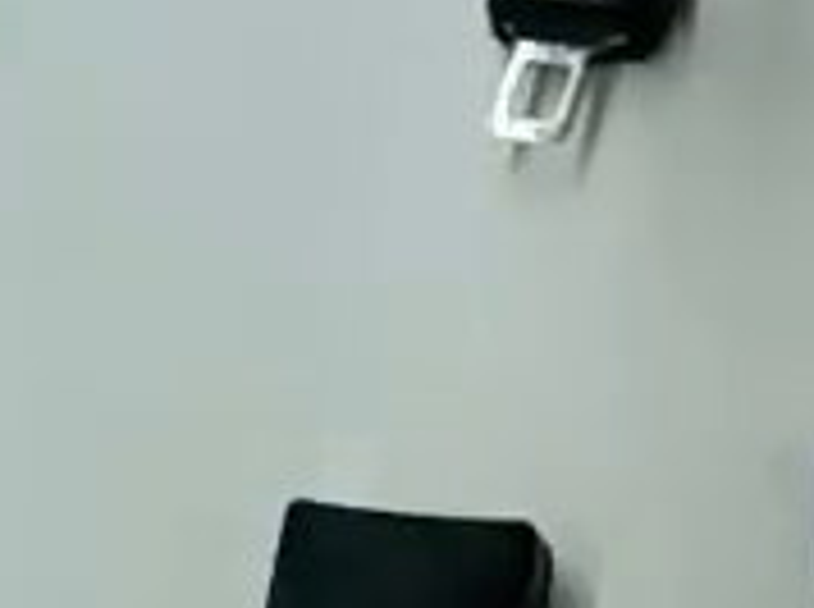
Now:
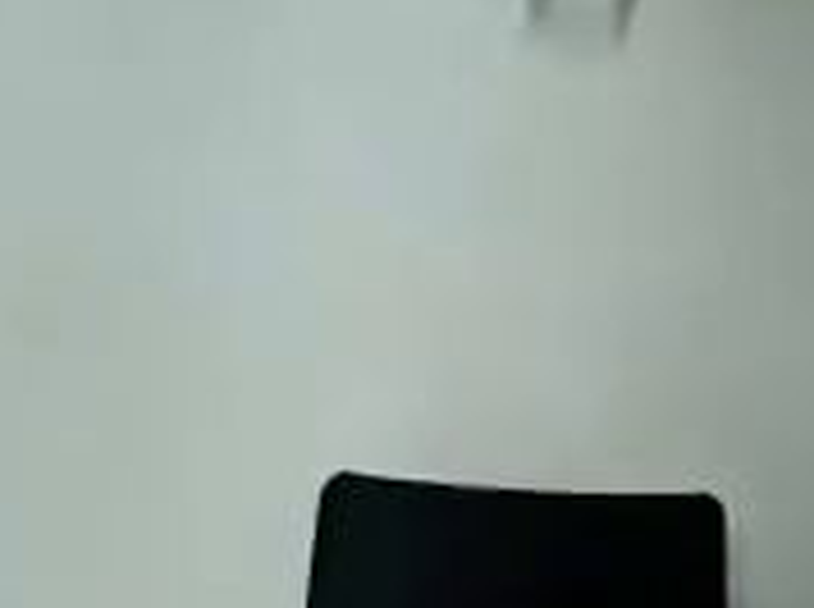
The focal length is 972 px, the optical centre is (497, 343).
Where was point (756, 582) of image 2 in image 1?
[615, 588]
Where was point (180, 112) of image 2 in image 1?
[254, 220]
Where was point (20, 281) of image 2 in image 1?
[132, 338]
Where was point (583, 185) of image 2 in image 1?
[533, 289]
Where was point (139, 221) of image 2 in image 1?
[218, 301]
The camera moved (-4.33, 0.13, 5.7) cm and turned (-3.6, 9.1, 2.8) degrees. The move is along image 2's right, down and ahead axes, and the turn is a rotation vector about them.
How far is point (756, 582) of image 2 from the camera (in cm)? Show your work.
In image 1: (615, 588)
Lens distortion: too large to triangulate
Depth ≈ 13.8 cm
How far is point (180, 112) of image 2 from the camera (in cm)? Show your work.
In image 1: (254, 220)
Lens distortion: too large to triangulate
Depth ≈ 17.8 cm
